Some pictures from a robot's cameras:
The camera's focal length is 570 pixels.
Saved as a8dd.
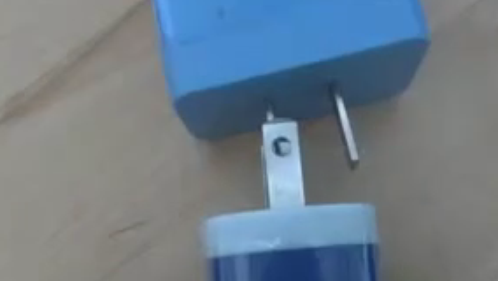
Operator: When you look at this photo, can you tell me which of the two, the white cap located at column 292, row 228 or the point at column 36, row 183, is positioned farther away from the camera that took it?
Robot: The point at column 36, row 183
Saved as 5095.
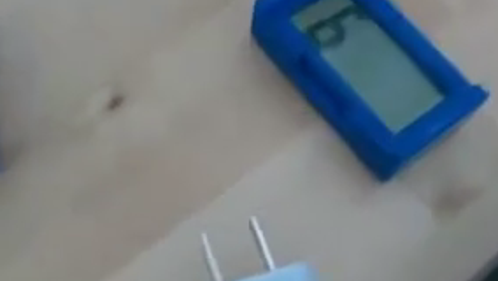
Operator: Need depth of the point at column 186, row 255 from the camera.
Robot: Roughly 14.9 centimeters
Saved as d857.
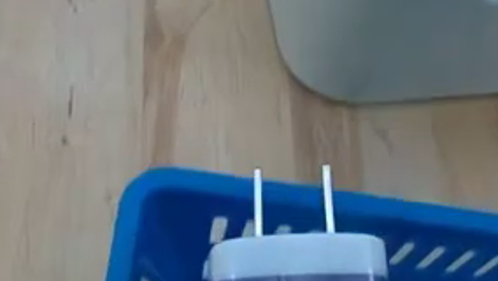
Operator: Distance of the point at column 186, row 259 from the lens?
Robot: Roughly 13.4 centimeters
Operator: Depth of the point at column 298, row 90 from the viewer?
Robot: Roughly 19.4 centimeters
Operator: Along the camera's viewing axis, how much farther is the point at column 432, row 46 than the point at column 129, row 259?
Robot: Roughly 5.1 centimeters
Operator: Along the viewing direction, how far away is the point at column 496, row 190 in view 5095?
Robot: Roughly 16.7 centimeters
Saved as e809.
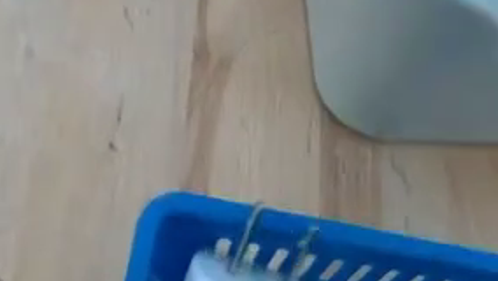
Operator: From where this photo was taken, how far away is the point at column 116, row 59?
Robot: Roughly 20.4 centimeters
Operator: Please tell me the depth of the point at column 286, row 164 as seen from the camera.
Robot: Roughly 19.9 centimeters
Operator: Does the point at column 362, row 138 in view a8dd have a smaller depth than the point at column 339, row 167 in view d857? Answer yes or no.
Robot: Yes
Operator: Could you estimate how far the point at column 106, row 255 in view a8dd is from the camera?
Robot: Roughly 11.7 centimeters
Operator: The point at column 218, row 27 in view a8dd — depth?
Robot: Roughly 10.0 centimeters
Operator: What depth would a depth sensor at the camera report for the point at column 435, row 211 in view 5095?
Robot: Roughly 16.2 centimeters
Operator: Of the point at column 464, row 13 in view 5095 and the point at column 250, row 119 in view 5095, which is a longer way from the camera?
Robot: The point at column 464, row 13 in view 5095
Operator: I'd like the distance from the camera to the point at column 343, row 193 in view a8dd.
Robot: Roughly 11.6 centimeters
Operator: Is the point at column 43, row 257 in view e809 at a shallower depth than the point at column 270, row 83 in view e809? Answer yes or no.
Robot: Yes
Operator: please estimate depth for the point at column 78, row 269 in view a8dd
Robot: Roughly 11.7 centimeters
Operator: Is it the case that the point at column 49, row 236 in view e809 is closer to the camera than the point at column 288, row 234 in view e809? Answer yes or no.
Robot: No
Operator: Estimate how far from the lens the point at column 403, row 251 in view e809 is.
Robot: Roughly 12.8 centimeters
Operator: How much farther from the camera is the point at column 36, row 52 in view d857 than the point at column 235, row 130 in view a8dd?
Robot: 6.9 centimeters
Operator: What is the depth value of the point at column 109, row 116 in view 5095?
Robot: Roughly 16.6 centimeters
